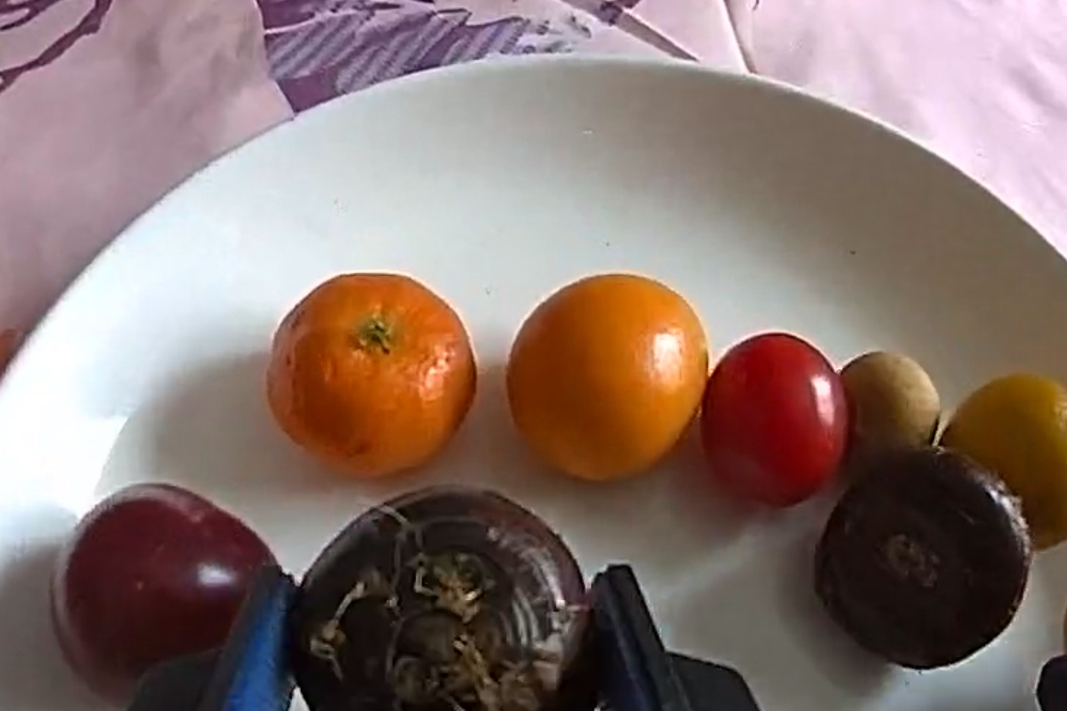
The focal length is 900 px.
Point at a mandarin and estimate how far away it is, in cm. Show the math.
Position in the image: (371, 374)
Edges: (287, 312), (456, 434)
Apparent size = √((456 - 287)² + (434 - 312)²) = 208 px
True size ≈ 3.7 cm
Distance = focal length × true size / apparent size = 900 × 3.7 / 208 = 16.0 cm
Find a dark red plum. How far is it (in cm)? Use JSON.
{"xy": [146, 584], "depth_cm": 12.8}
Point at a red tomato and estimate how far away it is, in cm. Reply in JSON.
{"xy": [775, 418], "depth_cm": 15.6}
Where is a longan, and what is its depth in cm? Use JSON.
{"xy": [889, 399], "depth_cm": 16.0}
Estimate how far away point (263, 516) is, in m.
0.168
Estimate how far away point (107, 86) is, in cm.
23.3
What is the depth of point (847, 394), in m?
0.165
